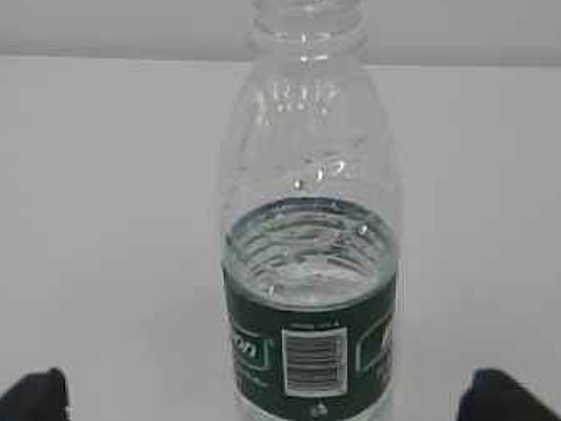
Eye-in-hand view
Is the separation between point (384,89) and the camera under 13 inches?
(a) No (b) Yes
(a)
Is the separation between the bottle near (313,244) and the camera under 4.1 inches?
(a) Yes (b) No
(b)
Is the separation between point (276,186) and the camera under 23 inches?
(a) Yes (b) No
(a)
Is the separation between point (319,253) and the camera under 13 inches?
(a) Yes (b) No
(a)
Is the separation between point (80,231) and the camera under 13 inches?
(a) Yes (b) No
(b)
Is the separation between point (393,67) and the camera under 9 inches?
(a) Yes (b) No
(b)
